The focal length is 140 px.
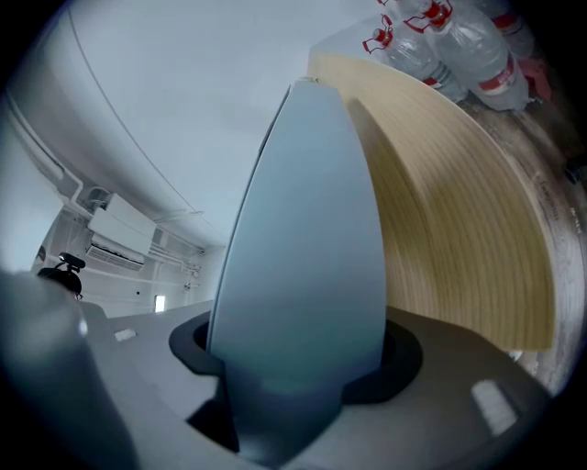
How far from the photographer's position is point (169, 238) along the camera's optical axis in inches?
94.38

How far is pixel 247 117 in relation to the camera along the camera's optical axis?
71.2 cm

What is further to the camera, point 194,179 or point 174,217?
point 174,217

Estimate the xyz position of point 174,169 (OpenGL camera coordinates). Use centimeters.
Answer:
(-112.6, 61.3, -103.3)

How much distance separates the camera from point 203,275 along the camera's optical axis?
11.642 feet

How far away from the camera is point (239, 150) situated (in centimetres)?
94.6

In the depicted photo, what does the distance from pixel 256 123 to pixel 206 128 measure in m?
0.357

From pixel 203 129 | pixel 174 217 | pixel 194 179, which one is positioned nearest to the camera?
pixel 203 129

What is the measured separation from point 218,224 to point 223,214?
45.1 centimetres

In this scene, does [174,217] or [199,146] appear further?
[174,217]

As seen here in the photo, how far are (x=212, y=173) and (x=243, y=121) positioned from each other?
2.115 ft

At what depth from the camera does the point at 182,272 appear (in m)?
2.874

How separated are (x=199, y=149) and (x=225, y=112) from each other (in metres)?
0.404

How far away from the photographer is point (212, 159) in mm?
1001

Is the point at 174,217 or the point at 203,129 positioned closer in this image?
the point at 203,129

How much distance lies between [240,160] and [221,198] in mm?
705

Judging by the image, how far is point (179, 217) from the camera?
6.217ft

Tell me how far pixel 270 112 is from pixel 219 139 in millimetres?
423

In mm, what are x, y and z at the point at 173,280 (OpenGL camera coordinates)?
(-2719, -1106, -2543)

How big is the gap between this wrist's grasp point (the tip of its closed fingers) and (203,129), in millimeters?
1173

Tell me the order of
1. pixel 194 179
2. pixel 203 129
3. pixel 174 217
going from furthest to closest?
pixel 174 217
pixel 194 179
pixel 203 129

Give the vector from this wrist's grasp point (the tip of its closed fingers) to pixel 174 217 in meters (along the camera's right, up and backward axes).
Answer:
(-1.906, 0.310, -1.766)

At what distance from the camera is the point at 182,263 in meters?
2.856

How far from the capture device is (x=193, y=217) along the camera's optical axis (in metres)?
1.987

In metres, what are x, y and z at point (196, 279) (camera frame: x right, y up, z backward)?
(-2.760, -1.368, -3.475)
